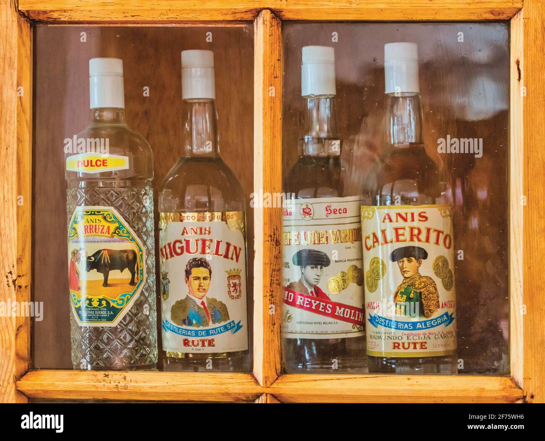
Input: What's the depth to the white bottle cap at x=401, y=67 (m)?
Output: 0.913 m
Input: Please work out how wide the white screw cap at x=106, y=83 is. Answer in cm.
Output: 3.3 cm
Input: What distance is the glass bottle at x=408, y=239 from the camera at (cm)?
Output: 87.7 cm
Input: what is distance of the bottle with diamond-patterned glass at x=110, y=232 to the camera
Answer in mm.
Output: 895 mm
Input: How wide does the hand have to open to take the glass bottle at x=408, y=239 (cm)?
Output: 8.1 cm
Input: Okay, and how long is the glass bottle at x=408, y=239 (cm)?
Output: 30.7 cm
